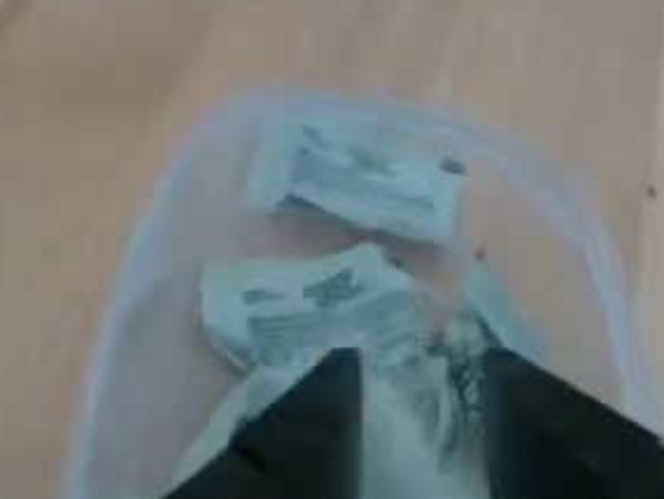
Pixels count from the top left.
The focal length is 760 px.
pixel (599, 362) distance from lens: 19 centimetres
greater camera distance (pixel (243, 122), pixel (45, 306)): pixel (243, 122)
nearest to cam (pixel (555, 108)|pixel (61, 339)): pixel (61, 339)
camera-to-pixel (96, 315) distance: 17 centimetres
viewer distance to pixel (61, 229): 18 centimetres
Euclidean pixel (599, 362)–pixel (61, 339): 13 centimetres
pixel (96, 315) distance from pixel (555, 108): 15 centimetres
